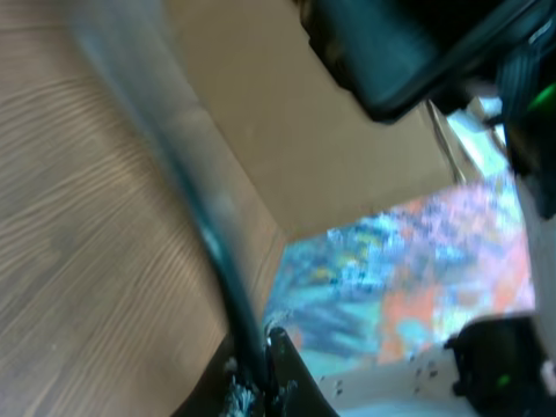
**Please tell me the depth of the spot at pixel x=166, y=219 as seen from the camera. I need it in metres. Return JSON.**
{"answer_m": 0.629}

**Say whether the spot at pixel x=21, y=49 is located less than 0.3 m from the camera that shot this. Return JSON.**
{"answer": false}

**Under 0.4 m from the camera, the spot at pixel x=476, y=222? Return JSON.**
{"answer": false}

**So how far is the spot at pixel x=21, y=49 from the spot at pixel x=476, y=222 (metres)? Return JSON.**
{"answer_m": 0.930}

